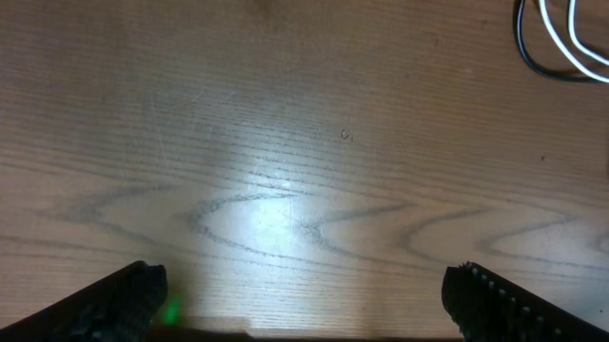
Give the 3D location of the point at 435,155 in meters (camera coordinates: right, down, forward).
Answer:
(0.116, -0.015, 0.278)

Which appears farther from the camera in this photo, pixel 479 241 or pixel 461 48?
pixel 479 241

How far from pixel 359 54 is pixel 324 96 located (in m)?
0.041

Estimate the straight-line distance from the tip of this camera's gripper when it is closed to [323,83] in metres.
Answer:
0.177

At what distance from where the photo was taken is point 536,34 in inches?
9.47

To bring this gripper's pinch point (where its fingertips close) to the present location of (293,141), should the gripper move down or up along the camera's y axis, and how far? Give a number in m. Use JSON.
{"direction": "up", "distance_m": 0.059}

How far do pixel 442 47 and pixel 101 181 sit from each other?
0.295 m

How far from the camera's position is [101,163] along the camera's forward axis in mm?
247

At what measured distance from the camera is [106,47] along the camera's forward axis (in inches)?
8.35

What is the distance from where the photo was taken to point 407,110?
0.256 m

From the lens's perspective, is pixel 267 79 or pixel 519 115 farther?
pixel 519 115

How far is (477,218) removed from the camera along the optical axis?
315mm

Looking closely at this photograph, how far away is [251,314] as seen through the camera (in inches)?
13.42

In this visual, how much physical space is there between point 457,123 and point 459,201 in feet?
0.274

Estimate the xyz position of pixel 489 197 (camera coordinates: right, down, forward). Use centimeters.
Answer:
(18.1, 2.6, 30.5)

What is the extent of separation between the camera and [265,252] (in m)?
0.305

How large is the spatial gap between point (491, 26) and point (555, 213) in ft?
0.714

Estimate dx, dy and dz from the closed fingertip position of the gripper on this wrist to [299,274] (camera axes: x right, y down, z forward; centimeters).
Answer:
(-0.7, 7.3, 22.7)

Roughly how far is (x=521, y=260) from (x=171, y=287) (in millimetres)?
385

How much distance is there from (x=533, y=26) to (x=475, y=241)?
210 mm

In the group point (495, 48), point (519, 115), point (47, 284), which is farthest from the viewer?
point (47, 284)

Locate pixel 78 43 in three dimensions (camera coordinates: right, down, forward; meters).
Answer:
(-0.156, -0.088, 0.209)

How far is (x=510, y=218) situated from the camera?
0.320 meters

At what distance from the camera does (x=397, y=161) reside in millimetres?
276

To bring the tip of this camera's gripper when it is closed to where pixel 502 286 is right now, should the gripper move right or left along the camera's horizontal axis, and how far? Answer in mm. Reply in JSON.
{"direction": "right", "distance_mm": 49}

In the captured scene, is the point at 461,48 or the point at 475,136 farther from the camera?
the point at 475,136

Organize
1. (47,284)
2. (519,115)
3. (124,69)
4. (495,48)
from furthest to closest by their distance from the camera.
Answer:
(47,284)
(519,115)
(495,48)
(124,69)
